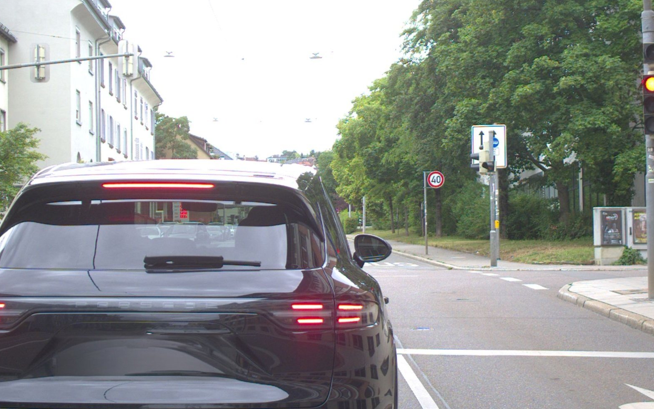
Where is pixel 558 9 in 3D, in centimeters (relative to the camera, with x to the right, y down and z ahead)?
(681, -570, 4193)

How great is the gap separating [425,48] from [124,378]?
48715 mm

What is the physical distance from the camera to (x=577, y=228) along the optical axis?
169 feet

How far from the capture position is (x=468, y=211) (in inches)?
2865

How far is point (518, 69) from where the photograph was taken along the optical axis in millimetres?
43693

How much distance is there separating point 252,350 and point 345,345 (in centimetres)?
36

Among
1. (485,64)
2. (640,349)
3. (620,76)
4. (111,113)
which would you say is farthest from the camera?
(111,113)

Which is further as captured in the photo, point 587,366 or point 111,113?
point 111,113

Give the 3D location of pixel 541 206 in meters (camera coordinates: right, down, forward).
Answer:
(9.16, 0.09, 60.92)

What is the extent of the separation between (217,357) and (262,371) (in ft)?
0.63

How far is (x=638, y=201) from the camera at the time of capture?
44.0 m

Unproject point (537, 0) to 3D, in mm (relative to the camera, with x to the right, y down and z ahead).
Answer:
(6243, -5992, 42273)

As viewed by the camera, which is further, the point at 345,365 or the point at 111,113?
the point at 111,113

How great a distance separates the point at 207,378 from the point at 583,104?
125 feet

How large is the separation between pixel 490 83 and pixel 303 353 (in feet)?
128

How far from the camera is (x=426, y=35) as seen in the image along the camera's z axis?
5282cm

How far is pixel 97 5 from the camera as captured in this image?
227 feet

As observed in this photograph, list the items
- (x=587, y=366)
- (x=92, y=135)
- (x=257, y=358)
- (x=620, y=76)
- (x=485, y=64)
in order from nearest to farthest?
(x=257, y=358) < (x=587, y=366) < (x=620, y=76) < (x=485, y=64) < (x=92, y=135)

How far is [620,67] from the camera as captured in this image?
39.7 meters

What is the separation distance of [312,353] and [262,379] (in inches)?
9.4

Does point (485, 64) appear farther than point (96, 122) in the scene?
No

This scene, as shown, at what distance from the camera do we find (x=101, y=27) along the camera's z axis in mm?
73706

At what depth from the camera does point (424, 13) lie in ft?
199
